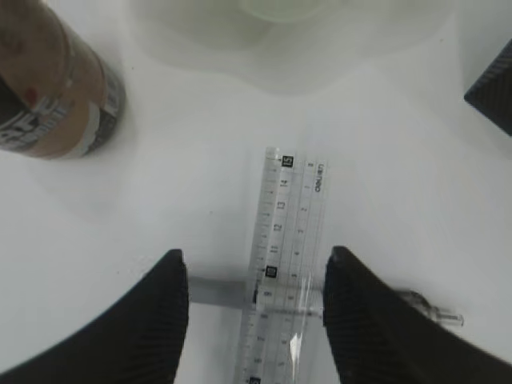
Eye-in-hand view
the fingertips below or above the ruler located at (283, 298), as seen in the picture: Above
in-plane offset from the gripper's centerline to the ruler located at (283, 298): Right by 1.4cm and down by 5.1cm
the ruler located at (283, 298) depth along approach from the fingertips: 4.1cm
